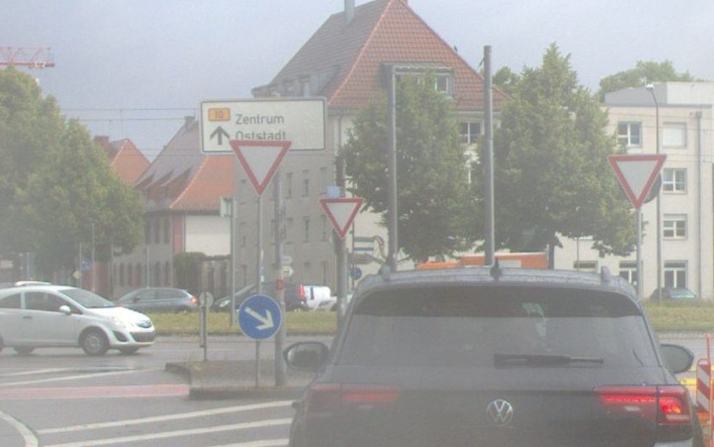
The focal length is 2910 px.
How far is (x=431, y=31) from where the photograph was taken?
42280 millimetres

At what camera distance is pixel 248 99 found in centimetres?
4224

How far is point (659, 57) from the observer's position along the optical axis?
1668 inches

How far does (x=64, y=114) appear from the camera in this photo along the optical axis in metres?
42.0

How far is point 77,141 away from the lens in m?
41.9

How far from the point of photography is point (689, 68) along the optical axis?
1663 inches
